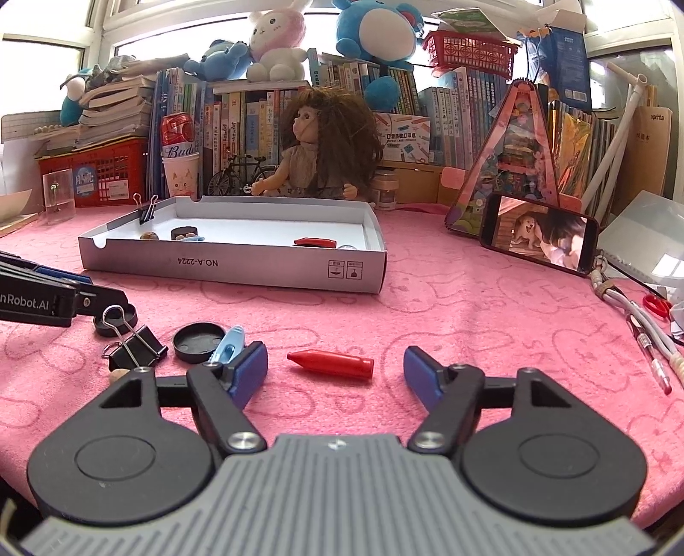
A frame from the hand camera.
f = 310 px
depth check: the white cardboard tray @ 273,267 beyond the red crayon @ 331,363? yes
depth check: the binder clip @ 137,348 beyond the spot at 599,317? no
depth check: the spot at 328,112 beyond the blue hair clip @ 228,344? yes
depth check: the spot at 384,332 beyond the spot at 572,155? no
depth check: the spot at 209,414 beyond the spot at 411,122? no
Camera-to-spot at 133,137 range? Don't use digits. fifty-three centimetres
